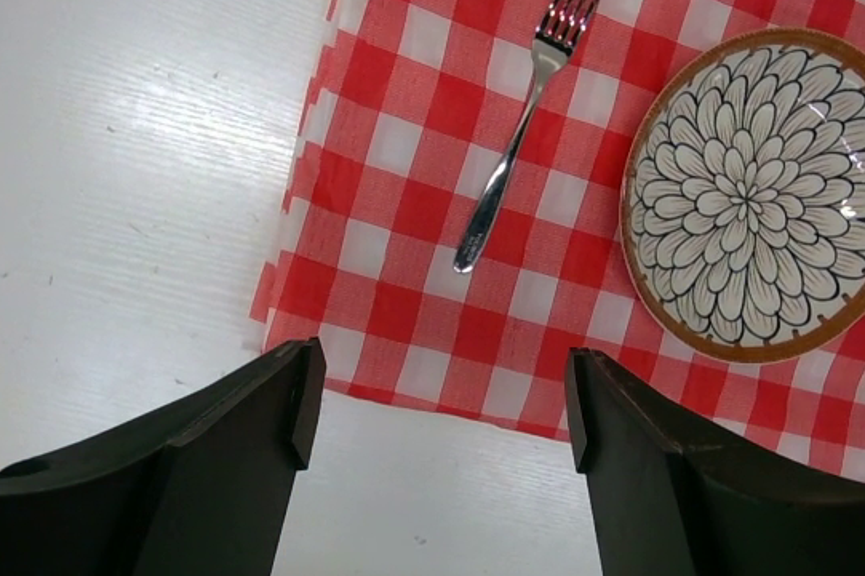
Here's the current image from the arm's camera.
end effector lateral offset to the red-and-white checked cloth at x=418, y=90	0.02 metres to the left.
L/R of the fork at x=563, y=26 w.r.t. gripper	Right.
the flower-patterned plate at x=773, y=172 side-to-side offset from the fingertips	0.21 metres to the right.
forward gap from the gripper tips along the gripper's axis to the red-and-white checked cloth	0.23 metres.
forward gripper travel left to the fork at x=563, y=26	0.27 metres.
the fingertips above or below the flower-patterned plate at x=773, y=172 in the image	Below.
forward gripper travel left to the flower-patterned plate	0.24 metres.
